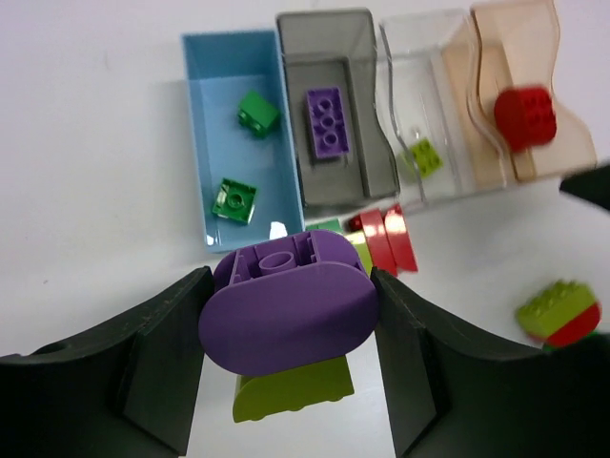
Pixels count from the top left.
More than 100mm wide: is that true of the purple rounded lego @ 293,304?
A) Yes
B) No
B) No

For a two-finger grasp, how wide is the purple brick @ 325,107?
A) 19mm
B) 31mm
B) 31mm

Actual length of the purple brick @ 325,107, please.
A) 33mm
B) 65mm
B) 65mm

